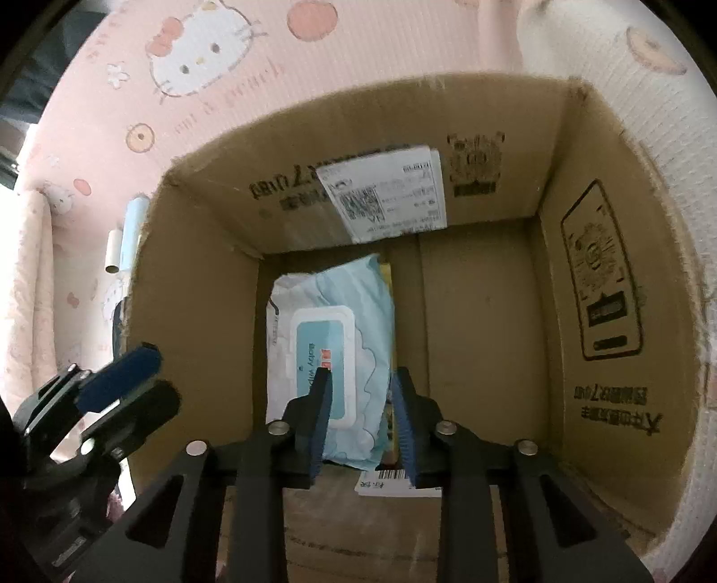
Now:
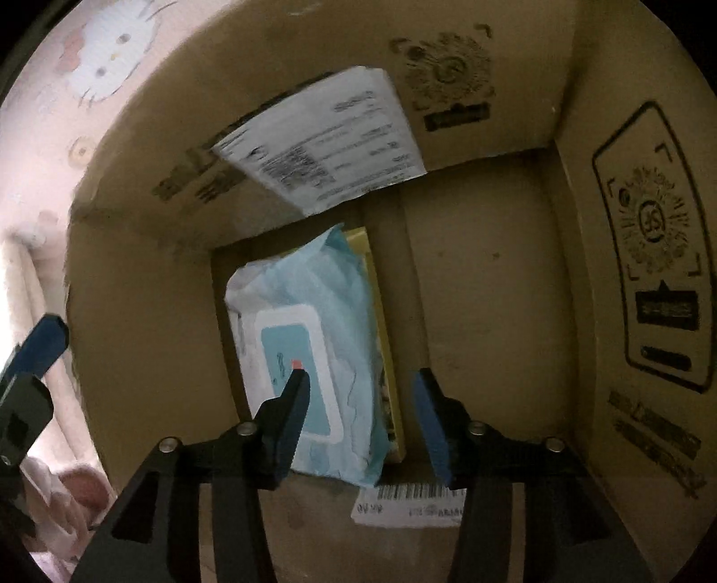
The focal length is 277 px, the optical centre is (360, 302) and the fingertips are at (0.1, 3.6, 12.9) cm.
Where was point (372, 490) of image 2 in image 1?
[373, 472]
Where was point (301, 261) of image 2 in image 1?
[348, 272]
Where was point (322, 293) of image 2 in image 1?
[362, 296]
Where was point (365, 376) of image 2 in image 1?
[384, 366]
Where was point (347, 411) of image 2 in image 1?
[362, 396]
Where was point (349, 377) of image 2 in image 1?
[370, 367]
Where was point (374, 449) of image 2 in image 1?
[380, 434]
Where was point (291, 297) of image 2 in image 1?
[332, 299]
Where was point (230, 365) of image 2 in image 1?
[257, 354]
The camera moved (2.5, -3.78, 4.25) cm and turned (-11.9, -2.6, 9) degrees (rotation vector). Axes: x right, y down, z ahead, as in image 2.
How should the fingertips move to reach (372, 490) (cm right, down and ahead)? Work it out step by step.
Match in image 1: (373, 472)
Lens distortion: noticeable, but triangulation still works here
With the camera's turn undone = (373, 472) rotated by (11.9, 2.6, -9) degrees = (404, 397)
Shift in y = 397 - 490 = -93 px
Pixels from centre = 397 - 302 = 95 px
Depth = (focal length * move down - pixels from centre * move ahead) / shift = (277 * (-3.78) - 95 * 4.25) / (-93) = (-1047.06 - 403.75) / (-93) = -1450.81 / (-93) = 15.6 cm
Right of the camera ~ 0.8 cm
Down from the camera ~ 12.7 cm
From the fingertips = (right, down, depth) - fingertips = (0.8, 12.7, 15.6) - (0.1, 3.6, 12.9) = (0.7, 9.1, 2.7) cm
Between the fingers? no
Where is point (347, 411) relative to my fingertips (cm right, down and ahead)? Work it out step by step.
Match in image 1: (362, 396)
Lens distortion: small
With the camera's turn undone = (362, 396) rotated by (11.9, 2.6, -9) degrees = (384, 333)
Shift in y = 333 - 411 = -78 px
Pixels from centre = 333 - 302 = 31 px
Depth = (focal length * move down - pixels from centre * move ahead) / shift = (277 * (-3.78) - 31 * 4.25) / (-78) = (-1047.06 - 131.75) / (-78) = -1178.81 / (-78) = 15.1 cm
Right of the camera ~ -0.8 cm
Down from the camera ~ 6.3 cm
From the fingertips = (right, down, depth) - fingertips = (-0.8, 6.3, 15.1) - (0.1, 3.6, 12.9) = (-0.9, 2.7, 2.2) cm
Between the fingers? no
